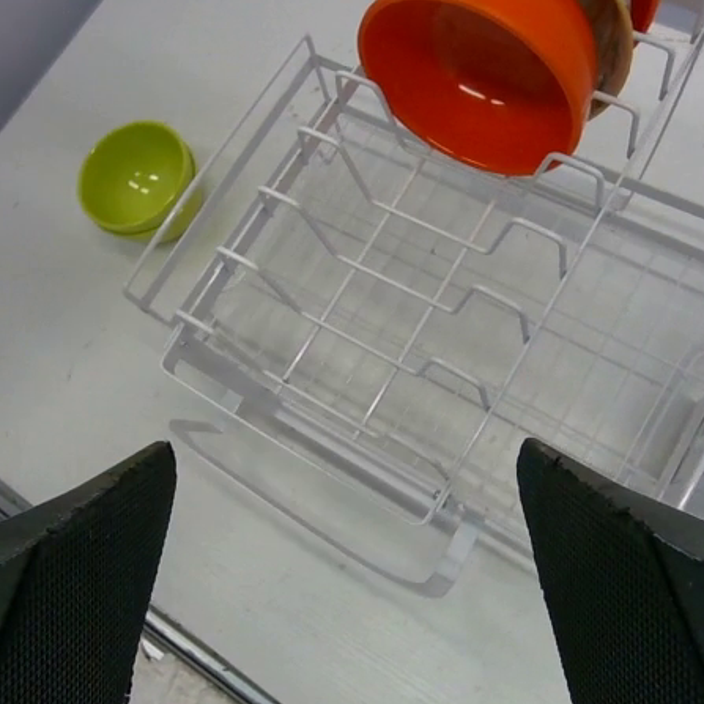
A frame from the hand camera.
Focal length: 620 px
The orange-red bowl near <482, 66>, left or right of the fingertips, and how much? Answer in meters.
0.062 meters to the right
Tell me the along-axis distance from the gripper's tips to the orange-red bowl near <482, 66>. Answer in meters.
around 0.213 meters
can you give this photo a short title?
dish rack on a white surface
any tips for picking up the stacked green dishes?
grip gently, keep them level
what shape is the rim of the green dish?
its rim is round.
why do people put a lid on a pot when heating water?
it traps the heat so the water boils faster.
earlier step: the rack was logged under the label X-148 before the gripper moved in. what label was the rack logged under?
the rack was logged under X-148.
